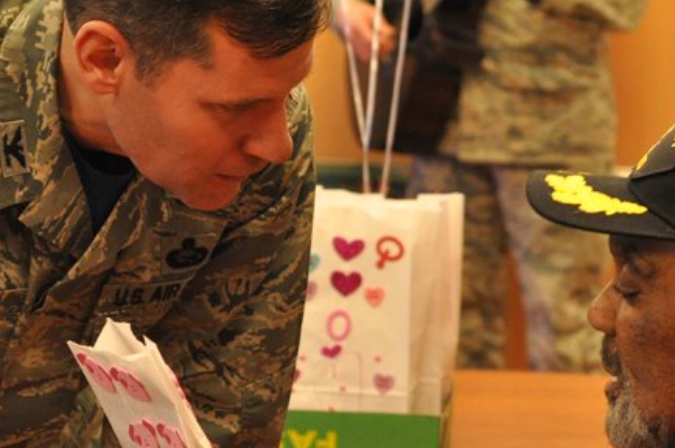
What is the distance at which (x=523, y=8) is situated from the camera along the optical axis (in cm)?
428

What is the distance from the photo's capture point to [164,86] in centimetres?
152

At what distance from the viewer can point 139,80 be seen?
1.53 meters

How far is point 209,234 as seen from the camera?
5.74ft

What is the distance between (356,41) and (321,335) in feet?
6.06

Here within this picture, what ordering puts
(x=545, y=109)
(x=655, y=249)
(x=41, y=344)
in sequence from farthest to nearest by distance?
(x=545, y=109), (x=41, y=344), (x=655, y=249)

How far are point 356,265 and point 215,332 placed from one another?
0.44 meters

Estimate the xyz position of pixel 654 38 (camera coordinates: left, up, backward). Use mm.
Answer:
(-1005, 590, -5225)

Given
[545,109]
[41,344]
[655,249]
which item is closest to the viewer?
[655,249]

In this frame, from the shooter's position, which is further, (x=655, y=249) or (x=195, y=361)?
(x=195, y=361)

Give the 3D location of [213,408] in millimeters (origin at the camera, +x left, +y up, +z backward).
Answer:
(139, -208, -1858)

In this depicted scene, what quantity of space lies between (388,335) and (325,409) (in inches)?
5.6

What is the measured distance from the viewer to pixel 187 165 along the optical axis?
5.08 ft

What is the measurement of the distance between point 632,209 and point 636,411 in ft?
0.63

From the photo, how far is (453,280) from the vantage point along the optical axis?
7.84 ft

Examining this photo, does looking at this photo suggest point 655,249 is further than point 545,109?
No

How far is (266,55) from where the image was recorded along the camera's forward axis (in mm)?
1507

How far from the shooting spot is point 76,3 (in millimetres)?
1562

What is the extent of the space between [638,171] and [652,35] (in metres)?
3.83

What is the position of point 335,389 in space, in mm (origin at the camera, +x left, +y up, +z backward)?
(3, -231, -2291)

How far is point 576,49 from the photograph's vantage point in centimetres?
434

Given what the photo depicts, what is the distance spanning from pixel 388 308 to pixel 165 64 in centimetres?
83

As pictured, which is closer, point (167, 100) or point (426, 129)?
point (167, 100)
